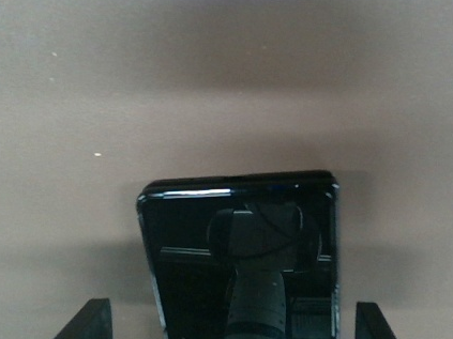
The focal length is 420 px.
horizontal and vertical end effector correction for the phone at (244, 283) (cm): 0.3 right / 1.5 up
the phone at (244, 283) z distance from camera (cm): 15.5
